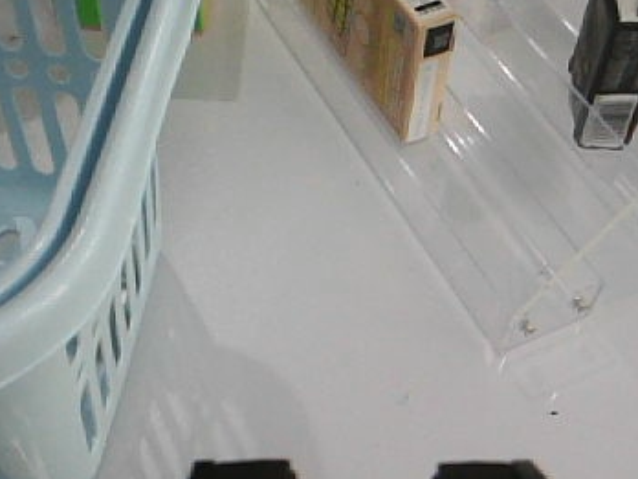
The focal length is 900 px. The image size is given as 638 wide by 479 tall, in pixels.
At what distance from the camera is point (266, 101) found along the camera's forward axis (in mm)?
540

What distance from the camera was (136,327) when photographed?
0.42 meters

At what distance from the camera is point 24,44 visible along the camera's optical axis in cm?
40.1

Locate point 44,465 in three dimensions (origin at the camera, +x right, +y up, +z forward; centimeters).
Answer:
(-10.1, -8.3, 33.3)

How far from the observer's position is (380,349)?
1.443 ft

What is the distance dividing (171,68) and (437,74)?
0.22 meters

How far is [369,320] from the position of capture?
0.45 meters

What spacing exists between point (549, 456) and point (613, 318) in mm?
88

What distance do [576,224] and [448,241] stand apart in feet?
0.24

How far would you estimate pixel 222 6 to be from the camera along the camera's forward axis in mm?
590

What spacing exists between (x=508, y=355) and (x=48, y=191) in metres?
0.25

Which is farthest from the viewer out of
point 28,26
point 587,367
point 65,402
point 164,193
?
point 164,193

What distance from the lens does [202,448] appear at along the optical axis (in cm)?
40.5

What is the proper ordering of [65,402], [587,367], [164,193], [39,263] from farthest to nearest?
[164,193], [587,367], [65,402], [39,263]

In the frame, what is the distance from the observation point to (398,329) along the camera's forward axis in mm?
447

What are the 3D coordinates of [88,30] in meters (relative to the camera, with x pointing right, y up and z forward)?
(-0.099, 0.090, 0.401)

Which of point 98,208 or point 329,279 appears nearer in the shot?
point 98,208

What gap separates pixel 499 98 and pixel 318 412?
0.24 meters

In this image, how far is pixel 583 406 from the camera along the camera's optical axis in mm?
423

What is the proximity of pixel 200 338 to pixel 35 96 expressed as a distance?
136 millimetres

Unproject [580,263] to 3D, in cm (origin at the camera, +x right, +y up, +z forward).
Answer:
(13.6, -1.2, 46.8)

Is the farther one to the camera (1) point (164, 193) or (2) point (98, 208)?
(1) point (164, 193)

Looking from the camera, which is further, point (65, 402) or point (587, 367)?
point (587, 367)
